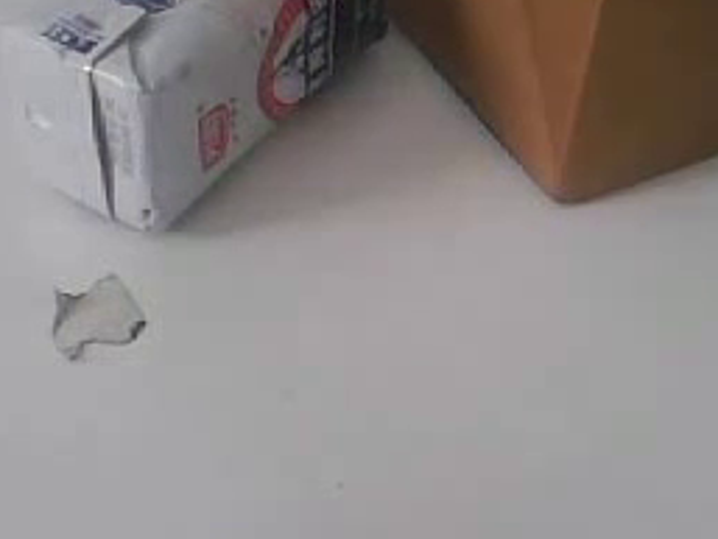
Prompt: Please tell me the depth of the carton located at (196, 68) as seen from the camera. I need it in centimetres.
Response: about 31 centimetres

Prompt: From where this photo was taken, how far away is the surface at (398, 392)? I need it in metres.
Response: about 0.30 metres

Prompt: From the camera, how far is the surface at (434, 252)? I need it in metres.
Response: about 0.33 metres

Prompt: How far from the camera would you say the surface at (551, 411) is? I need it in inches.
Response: about 12 inches

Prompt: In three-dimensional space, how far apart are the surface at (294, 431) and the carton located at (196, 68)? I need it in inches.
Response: about 3 inches

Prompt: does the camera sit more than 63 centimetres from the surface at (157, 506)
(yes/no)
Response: no

